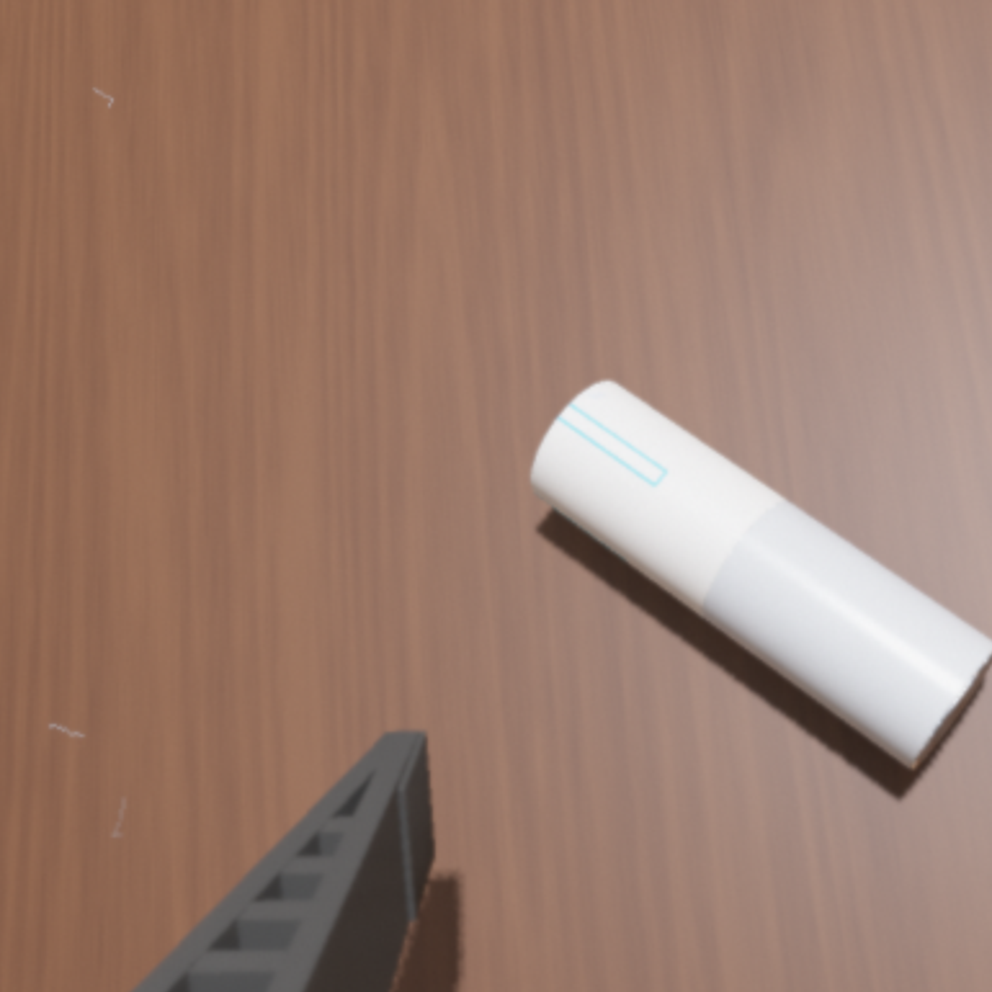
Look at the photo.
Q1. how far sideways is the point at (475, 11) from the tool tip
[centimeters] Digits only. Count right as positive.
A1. -4.9

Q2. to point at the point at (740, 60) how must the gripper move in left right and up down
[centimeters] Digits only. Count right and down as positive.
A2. [-0.1, -8.4]

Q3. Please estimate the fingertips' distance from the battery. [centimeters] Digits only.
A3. 3.6

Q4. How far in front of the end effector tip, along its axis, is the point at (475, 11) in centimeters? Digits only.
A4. 12.0

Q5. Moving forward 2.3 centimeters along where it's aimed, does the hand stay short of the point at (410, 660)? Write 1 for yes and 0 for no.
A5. 1

